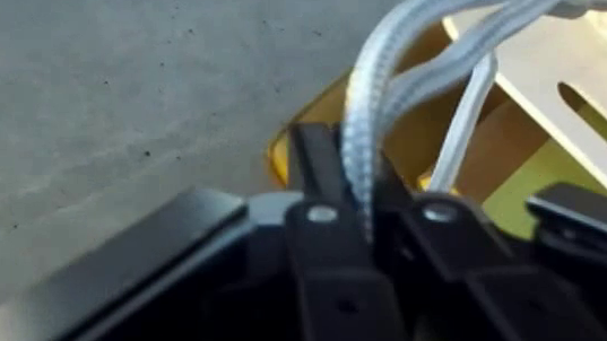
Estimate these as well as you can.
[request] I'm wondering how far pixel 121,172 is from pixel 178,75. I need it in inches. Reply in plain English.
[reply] In the real scene, pixel 178,75 and pixel 121,172 are separated by 5.4 inches, point to point.
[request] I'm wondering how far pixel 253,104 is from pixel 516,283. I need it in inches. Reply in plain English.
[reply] In the real scene, pixel 516,283 and pixel 253,104 are separated by 27.8 inches, point to point.
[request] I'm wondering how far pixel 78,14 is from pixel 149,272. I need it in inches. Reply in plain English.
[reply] In the real scene, pixel 149,272 and pixel 78,14 are separated by 25.9 inches, point to point.
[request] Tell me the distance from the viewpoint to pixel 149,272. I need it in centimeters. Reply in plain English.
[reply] In camera coordinates, pixel 149,272 has a depth of 11.2 centimeters.
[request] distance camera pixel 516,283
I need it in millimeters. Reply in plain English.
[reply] Pixel 516,283 appears at a camera distance of 110 millimeters.
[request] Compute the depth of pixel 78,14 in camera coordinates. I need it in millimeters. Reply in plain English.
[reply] From where the picture was taken, pixel 78,14 is about 724 millimeters away.
